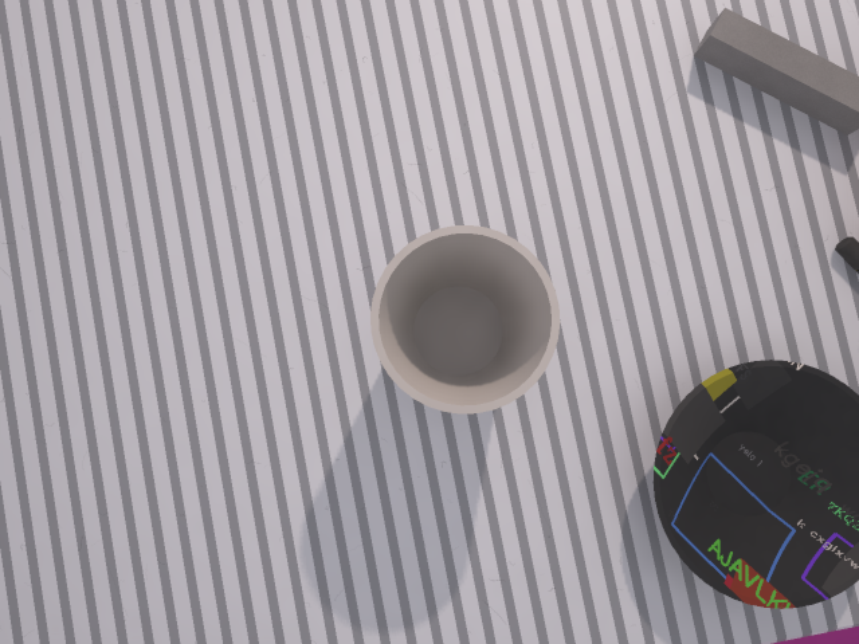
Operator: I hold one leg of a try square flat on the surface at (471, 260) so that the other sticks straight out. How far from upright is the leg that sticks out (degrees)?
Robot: 82
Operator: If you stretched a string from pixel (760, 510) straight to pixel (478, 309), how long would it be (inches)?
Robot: 6
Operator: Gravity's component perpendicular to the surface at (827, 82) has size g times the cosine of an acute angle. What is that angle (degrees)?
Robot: 0
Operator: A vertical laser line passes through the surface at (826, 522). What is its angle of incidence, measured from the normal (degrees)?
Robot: 39
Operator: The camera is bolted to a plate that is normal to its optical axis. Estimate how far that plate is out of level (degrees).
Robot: 4
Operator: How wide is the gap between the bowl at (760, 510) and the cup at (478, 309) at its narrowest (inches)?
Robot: 3
